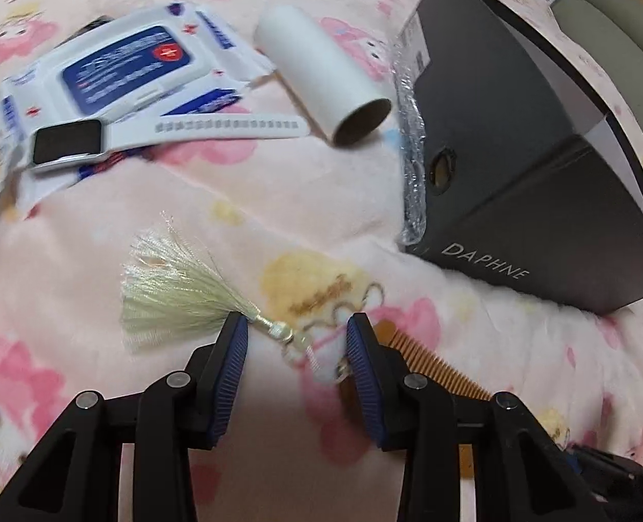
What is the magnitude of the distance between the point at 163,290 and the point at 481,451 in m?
0.13

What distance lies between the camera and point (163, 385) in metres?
0.08

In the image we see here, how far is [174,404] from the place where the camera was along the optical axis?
0.232ft

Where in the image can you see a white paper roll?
[323,71]

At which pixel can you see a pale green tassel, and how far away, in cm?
[179,299], 12.7 cm

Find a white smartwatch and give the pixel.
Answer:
[92, 143]

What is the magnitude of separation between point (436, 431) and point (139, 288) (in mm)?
126

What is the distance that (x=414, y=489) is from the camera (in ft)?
0.16

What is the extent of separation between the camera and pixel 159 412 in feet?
0.21

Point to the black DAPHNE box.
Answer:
(527,153)

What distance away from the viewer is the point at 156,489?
1.72 inches

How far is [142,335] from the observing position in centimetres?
11.9

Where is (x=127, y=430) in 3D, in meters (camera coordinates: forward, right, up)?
(0.064, -0.051, -0.047)

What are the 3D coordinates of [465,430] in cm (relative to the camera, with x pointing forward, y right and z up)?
(7.2, 4.1, -4.8)

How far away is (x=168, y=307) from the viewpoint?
125 millimetres

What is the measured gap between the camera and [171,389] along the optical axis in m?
0.07

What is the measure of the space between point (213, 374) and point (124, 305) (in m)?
0.07

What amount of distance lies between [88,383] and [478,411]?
149mm
